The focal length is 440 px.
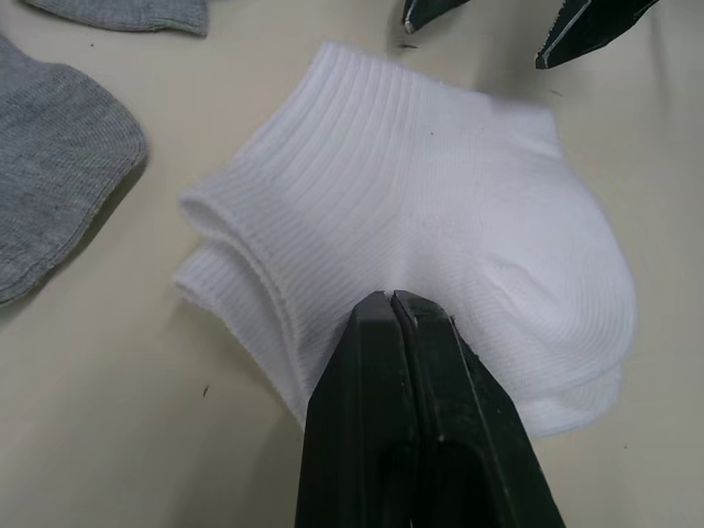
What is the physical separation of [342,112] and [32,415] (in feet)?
0.33

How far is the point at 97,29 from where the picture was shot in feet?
0.49

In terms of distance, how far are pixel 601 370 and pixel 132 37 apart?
17.5cm

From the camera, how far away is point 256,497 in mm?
88

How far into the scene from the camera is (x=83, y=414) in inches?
3.62

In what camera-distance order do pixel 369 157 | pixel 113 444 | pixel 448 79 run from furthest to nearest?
1. pixel 448 79
2. pixel 369 157
3. pixel 113 444

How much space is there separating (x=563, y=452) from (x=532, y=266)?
0.141 feet

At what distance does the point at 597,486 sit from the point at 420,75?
0.12 metres

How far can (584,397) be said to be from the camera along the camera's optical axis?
0.10 m

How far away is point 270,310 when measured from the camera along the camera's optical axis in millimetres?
87

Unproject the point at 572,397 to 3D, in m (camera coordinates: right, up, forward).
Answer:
(0.049, -0.030, 0.096)

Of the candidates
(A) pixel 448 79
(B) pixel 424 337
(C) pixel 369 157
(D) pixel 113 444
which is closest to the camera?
(B) pixel 424 337

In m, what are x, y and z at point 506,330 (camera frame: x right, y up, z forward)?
(0.034, -0.015, 0.095)

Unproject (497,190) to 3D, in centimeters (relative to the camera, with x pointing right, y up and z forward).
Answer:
(3.9, 1.9, 11.7)

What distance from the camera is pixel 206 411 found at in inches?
3.71

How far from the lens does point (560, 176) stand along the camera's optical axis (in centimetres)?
12.5

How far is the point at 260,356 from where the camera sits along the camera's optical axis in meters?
0.09

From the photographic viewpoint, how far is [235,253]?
3.46 inches

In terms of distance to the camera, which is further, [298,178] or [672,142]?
[672,142]

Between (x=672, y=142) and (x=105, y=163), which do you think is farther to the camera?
(x=672, y=142)

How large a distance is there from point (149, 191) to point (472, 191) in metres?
0.09

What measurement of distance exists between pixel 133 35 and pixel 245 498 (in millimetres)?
152

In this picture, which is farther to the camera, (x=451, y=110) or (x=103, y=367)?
(x=451, y=110)
